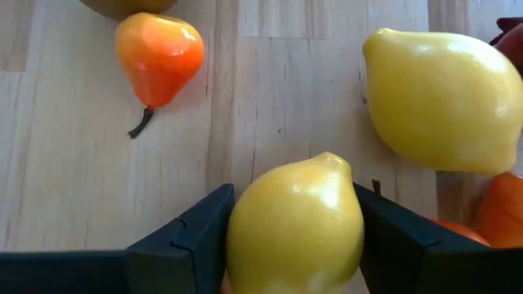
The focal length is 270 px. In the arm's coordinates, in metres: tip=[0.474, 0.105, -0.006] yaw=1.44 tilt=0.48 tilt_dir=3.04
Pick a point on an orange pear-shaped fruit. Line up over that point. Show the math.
Orange pear-shaped fruit: pixel (158, 49)
Spot straight below the gripper: (292, 192)
Offset right in the picture ~ -0.047 m
Offset up in the picture ~ 0.047 m
Picture right, in the arm's axes = (cos(yaw), sin(yaw)) = (cos(1.44), sin(1.44)) = (0.130, 0.991)
Picture up, in the arm's axes = (-sin(yaw), cos(yaw)) = (-0.991, 0.130)
Move = offset right * picture right + offset up * picture up = -0.047 * (0.130, 0.991) + 0.047 * (-0.991, 0.130) = (-0.053, -0.040) m
Target = tip + move = (0.474, 0.105) + (-0.053, -0.040) = (0.421, 0.065) m
Distance to move = sqrt((-0.053)**2 + (-0.040)**2) = 0.066 m
Lined up before moving (within 0.02 m)? 0.066 >= 0.02, so no
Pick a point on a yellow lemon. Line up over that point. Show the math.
Yellow lemon: pixel (296, 222)
Spot straight below the gripper: (292, 192)
Offset right in the picture ~ -0.002 m
Offset up in the picture ~ -0.006 m
Picture right, in the arm's axes = (cos(yaw), sin(yaw)) = (cos(1.44), sin(1.44)) = (0.130, 0.991)
Picture up, in the arm's axes = (-sin(yaw), cos(yaw)) = (-0.991, 0.130)
Move = offset right * picture right + offset up * picture up = -0.002 * (0.130, 0.991) + (-0.006) * (-0.991, 0.130) = (0.006, -0.003) m
Target = tip + move = (0.474, 0.105) + (0.006, -0.003) = (0.480, 0.102) m
Distance to move = sqrt(0.006**2 + (-0.003)**2) = 0.007 m
Lined up before moving (within 0.02 m)? 0.007 < 0.02, so yes
